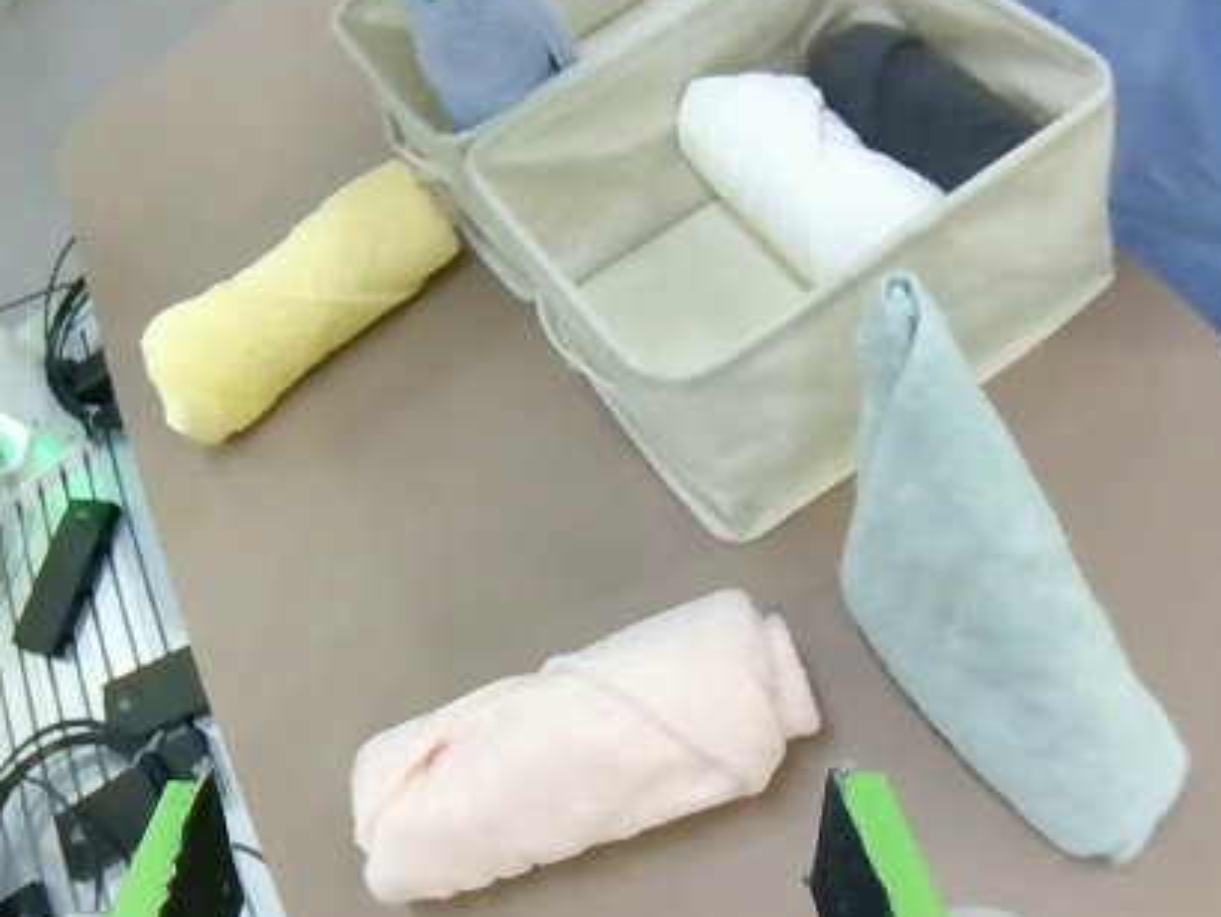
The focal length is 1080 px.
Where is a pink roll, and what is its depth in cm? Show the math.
Position in the image: (650, 727)
Edges: (356, 823), (801, 670)
Apparent size = √((801 - 356)² + (823 - 670)²) = 471 px
True size ≈ 21.1 cm
Distance = focal length · true size / apparent size = 1080 · 21.1 / 471 = 48.4 cm
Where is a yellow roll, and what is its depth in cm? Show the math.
Position in the image: (224, 349)
Edges: (162, 400), (436, 209)
Apparent size = √((436 - 162)² + (400 - 209)²) = 334 px
True size ≈ 21.5 cm
Distance = focal length · true size / apparent size = 1080 · 21.5 / 334 = 69.5 cm
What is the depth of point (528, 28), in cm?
53.8
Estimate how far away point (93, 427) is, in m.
1.010
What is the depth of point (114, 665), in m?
0.867
